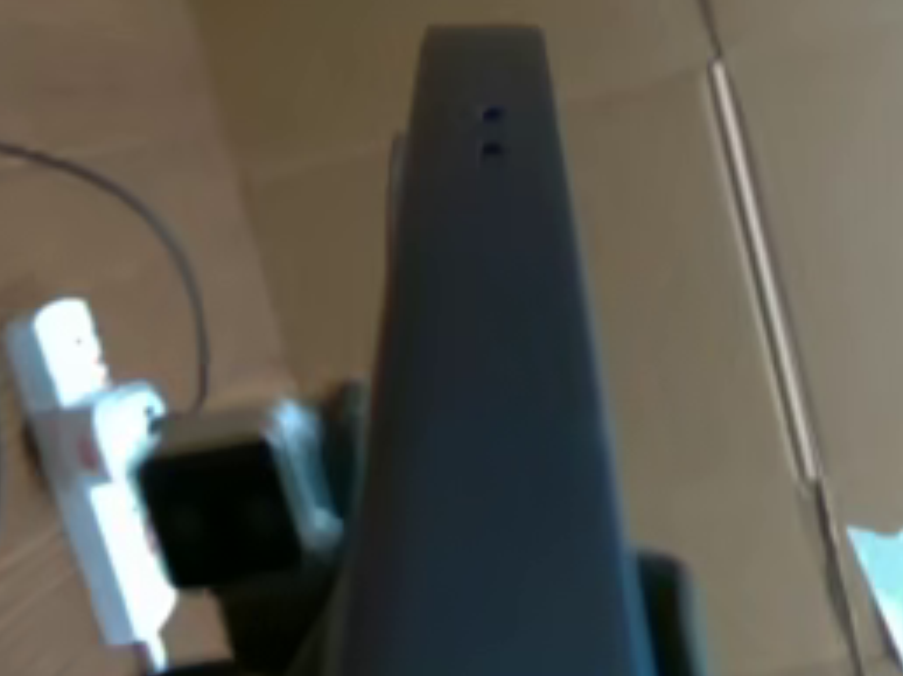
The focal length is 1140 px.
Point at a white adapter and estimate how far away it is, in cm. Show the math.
Pixel: (89, 418)
Endpoints: (59, 303), (165, 622)
Size in pixels = sqrt((165 - 59)**2 + (622 - 303)**2) = 336 px
Physical size ~ 20.7 cm
Distance = focal length * physical size / size in pixels = 1140 * 20.7 / 336 = 70.2 cm
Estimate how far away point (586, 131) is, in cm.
98.5
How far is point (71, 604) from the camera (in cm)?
65.4
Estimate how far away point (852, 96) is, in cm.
95.2
